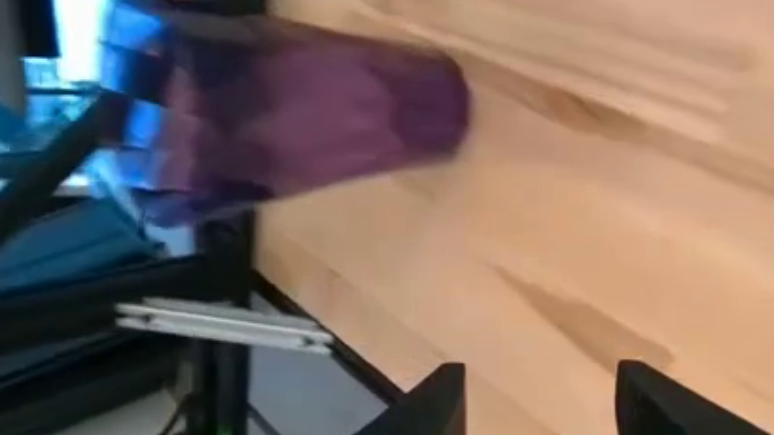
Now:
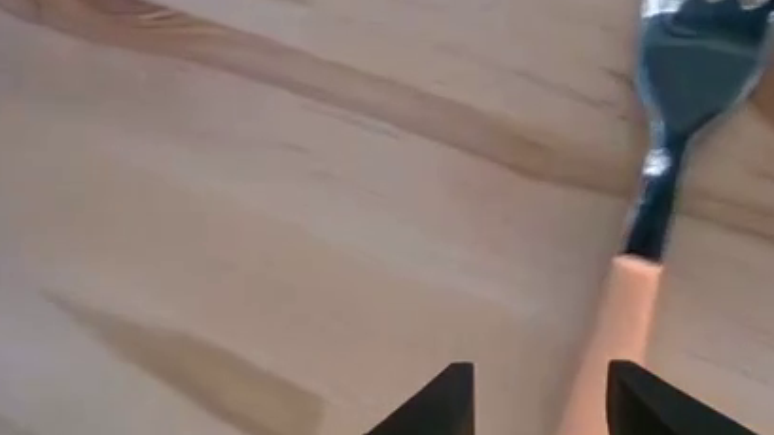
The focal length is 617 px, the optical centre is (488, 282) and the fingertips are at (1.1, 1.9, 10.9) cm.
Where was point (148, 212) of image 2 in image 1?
[586, 229]
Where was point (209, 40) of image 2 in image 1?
[658, 137]
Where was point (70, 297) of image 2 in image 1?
[512, 273]
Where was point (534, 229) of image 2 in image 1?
out of view
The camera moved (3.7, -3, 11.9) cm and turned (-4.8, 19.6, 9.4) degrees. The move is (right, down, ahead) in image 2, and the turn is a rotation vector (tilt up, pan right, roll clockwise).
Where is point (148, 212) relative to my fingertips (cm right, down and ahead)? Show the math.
Same point in image 1: (586, 229)
Lens distortion: small
Corrected for the turn = (586, 229) rotated by (4.8, -19.6, -9.4) degrees = (359, 178)
Shift in x = 359 − 148 = 211 px
Pixels from centre = 359 − 488 = -129 px
Depth = (focal length × move right − pixels from centre × move ahead) / shift = (617 × 3.7 − (-129) × 11.9) / 211 = (2282.9 − (-1535.1)) / 211 = 3818 / 211 = 18.1 cm
Right of the camera = (x − centre x) × depth / focal length = (148 − 488) × 18.1 / 617 = -10.0 cm
Down from the camera = (y − centre y) × depth / focal length = (212 − 282) × 18.1 / 617 = -2.1 cm
Offset = (right, down, depth) − fingertips = (-10.0, -2.1, 18.1) − (1.1, 1.9, 10.9) = (-11.1, -4.0, 7.2) cm
Would closing now pinch that exact spot? no
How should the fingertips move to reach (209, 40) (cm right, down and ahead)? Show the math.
Same point in image 1: (658, 137)
Lens distortion: small
Corrected for the turn = (658, 137) rotated by (4.8, -19.6, -9.4) degrees = (415, 77)
Shift in x = 415 − 209 = 206 px
Pixels from centre = 415 − 488 = -73 px
Depth = (focal length × move right − pixels from centre × move ahead) / shift = (617 × 3.7 − (-73) × 11.9) / 206 = (2282.9 − (-868.7)) / 206 = 3151.6 / 206 = 15.3 cm
Right of the camera = (x − centre x) × depth / focal length = (209 − 488) × 15.3 / 617 = -6.9 cm
Down from the camera = (y − centre y) × depth / focal length = (40 − 282) × 15.3 / 617 = -6.0 cm
Offset = (right, down, depth) − fingertips = (-6.9, -6.0, 15.3) − (1.1, 1.9, 10.9) = (-8.0, -7.9, 4.4) cm
Would closing now pinch that exact spot? no
